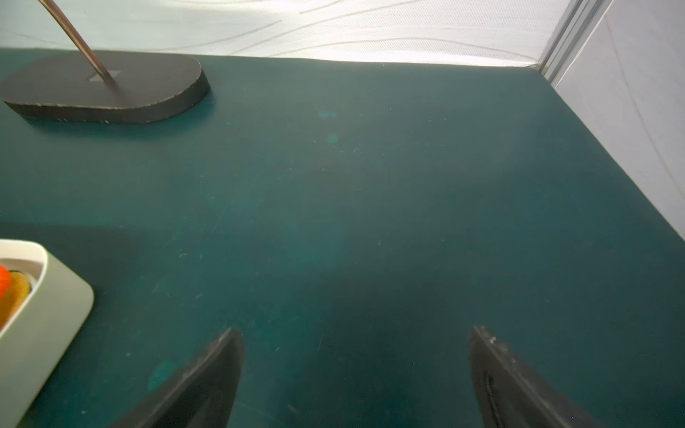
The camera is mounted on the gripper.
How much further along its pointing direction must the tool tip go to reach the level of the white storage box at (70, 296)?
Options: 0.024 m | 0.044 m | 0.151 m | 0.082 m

0.044 m

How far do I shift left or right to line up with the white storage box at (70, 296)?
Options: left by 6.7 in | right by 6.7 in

left by 6.7 in

